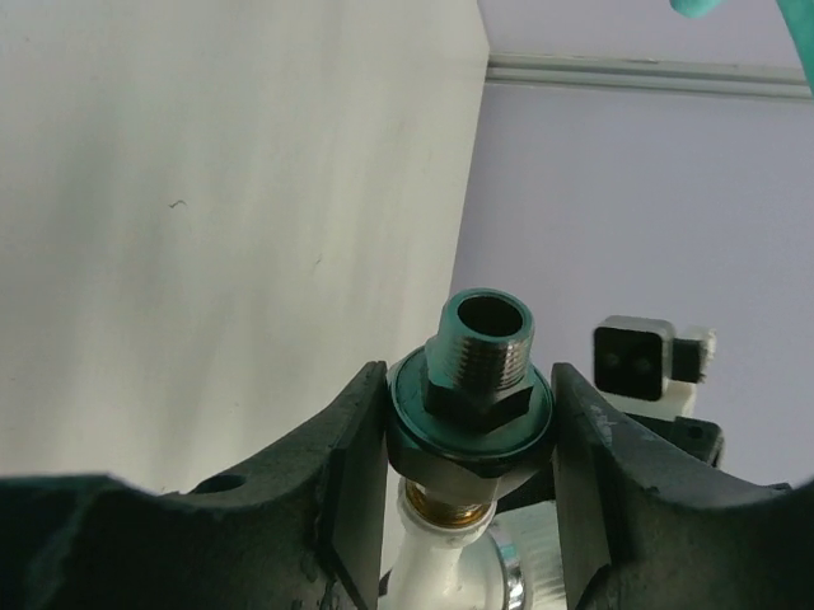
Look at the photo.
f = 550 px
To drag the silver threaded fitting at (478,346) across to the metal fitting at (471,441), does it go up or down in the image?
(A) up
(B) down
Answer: B
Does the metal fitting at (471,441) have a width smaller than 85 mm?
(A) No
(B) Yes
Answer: B
